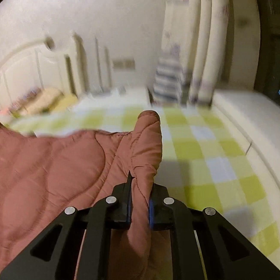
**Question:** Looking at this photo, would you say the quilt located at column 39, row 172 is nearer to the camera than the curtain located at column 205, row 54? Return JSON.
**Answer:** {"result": true}

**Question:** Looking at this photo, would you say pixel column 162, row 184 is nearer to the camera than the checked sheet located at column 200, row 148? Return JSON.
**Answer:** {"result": true}

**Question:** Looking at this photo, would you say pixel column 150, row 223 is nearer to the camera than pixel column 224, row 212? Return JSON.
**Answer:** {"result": true}

